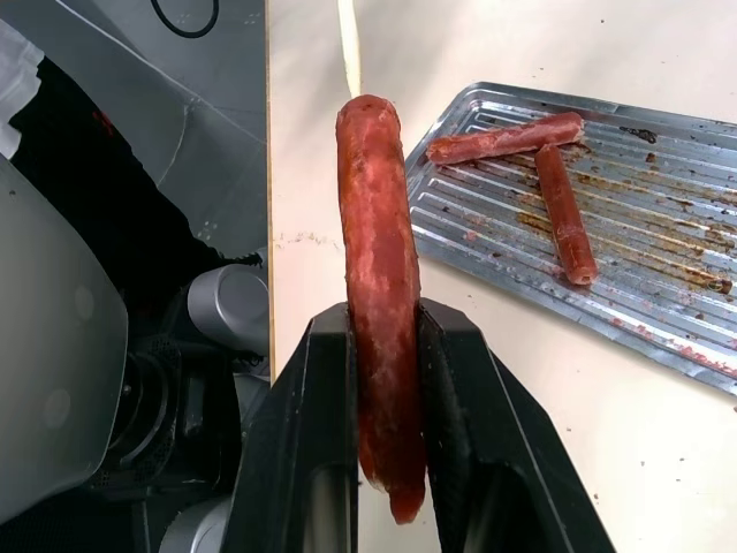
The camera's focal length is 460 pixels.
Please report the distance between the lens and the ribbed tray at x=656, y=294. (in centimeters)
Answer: ~21.6 cm.
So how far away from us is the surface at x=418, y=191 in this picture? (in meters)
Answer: ~0.286 m.
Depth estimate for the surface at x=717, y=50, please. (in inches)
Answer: ~10.4 in.
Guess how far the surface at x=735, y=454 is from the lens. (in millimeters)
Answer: ~188 mm.
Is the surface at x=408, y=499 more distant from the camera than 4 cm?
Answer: Yes.
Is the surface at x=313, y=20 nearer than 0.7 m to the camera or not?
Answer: Yes.
